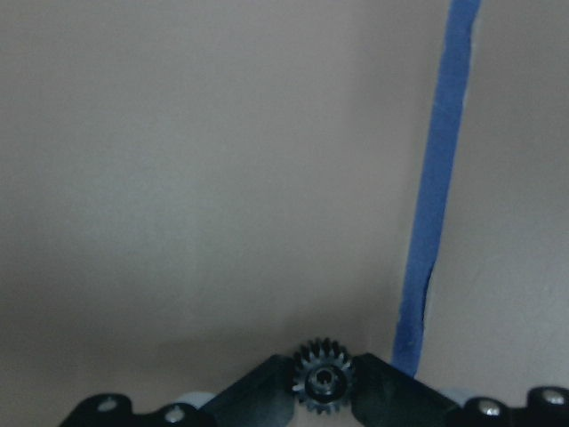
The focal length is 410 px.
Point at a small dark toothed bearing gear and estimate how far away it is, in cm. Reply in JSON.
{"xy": [321, 368], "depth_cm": 13.5}
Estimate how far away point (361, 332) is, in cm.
14.3
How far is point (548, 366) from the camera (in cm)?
14.6
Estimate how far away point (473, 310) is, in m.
0.14
